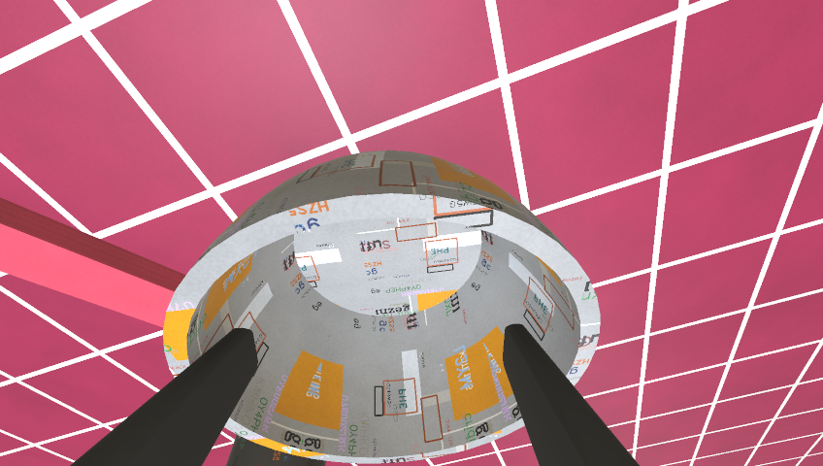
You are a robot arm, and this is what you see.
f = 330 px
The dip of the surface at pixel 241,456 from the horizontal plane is 90 deg.
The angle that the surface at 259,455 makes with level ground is 90 deg.
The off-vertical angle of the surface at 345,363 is 17 deg.
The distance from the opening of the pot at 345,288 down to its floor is 5.4 centimeters.
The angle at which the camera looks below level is 55 deg.
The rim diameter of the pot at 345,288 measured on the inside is 10.2 centimeters.
